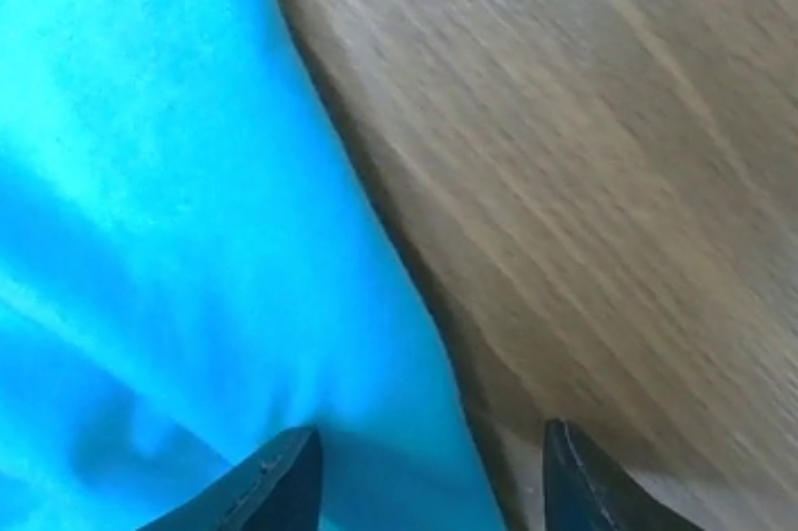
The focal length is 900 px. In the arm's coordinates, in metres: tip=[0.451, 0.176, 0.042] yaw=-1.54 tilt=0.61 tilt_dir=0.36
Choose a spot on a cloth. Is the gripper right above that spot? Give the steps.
Cloth: at (62, 254)
Where the gripper would land: (433, 438)
Gap right in the picture: about -0.064 m
Gap up in the picture: about 0.031 m
Picture right, in the arm's axes = (cos(yaw), sin(yaw)) = (cos(-1.54), sin(-1.54)) = (0.031, -1.000)
Picture up, in the arm's axes = (-sin(yaw), cos(yaw)) = (1.000, 0.031)
Move = gap right * picture right + gap up * picture up = -0.064 * (0.031, -1.000) + 0.031 * (1.000, 0.031) = (0.029, 0.065) m
Target = tip + move = (0.451, 0.176) + (0.029, 0.065) = (0.480, 0.241) m
Length of the move = sqrt(0.029^2 + 0.065^2) = 0.071 m
Lined up (within 0.02 m)? 0.071 >= 0.02, so no
